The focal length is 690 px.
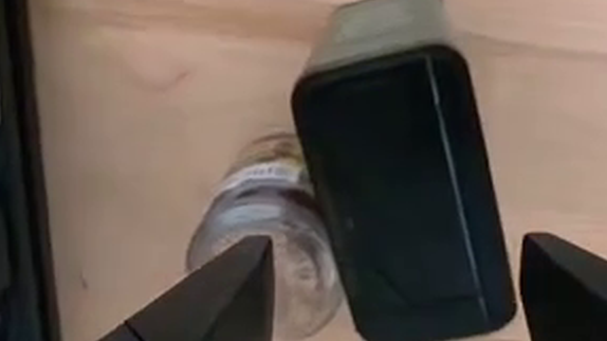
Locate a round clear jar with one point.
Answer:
(303,267)

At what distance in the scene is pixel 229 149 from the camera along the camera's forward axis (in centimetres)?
21.1

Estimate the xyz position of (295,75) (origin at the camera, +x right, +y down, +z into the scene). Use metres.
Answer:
(-0.002, -0.028, 0.199)

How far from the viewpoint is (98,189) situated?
223 millimetres

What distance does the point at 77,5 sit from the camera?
20.0cm

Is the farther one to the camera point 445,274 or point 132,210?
point 132,210

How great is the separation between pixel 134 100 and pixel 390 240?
0.366ft

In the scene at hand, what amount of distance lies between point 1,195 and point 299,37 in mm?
94

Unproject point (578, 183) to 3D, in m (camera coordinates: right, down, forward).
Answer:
(0.082, 0.004, 0.201)

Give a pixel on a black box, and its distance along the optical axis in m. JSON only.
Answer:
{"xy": [405, 193], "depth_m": 0.123}

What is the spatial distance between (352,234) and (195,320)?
55 millimetres

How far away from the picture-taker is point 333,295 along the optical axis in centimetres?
16.0

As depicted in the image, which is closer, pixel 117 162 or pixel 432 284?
pixel 432 284

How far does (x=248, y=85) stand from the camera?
0.202m

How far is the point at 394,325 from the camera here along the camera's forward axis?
134 millimetres

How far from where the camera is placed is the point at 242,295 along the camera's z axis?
8.7cm

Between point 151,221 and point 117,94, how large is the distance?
4.3 centimetres

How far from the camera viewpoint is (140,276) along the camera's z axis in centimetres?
23.4

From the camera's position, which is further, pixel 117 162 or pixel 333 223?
pixel 117 162
